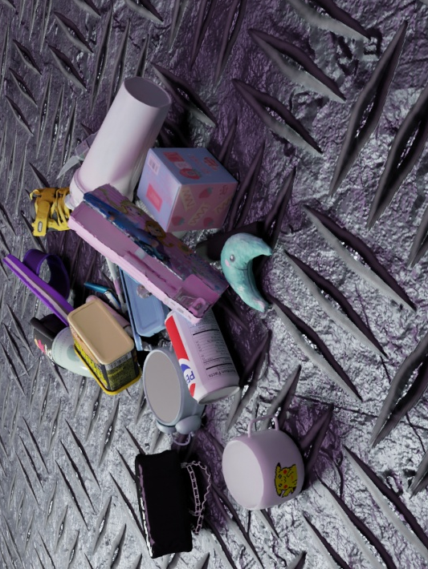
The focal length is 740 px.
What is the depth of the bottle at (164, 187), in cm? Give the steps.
Edge pixels: (178, 148), (178, 237)
Actual size: about 13.5 cm
Size in pixels = 237 - 148 = 89 px
Distance = focal length * actual size / size in pixels = 740 * 13.5 / 89 = 112.2 cm
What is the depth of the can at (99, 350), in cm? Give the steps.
Edge pixels: (79, 306), (134, 383)
Actual size: about 16.0 cm
Size in pixels = sqrt((134 - 79)^2 + (383 - 306)^2) = 95 px
Distance = focal length * actual size / size in pixels = 740 * 16.0 / 95 = 124.6 cm
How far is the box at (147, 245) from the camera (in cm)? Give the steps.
Edge pixels: (82, 200), (213, 306)
Actual size: about 22.7 cm
Size in pixels = sqrt((213 - 82)^2 + (306 - 200)^2) = 169 px
Distance = focal length * actual size / size in pixels = 740 * 22.7 / 169 = 99.4 cm
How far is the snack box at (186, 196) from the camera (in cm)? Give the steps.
Edge pixels: (136, 189), (236, 189)
Actual size: about 13.5 cm
Size in pixels = 236 - 136 = 100 px
Distance = focal length * actual size / size in pixels = 740 * 13.5 / 100 = 99.9 cm
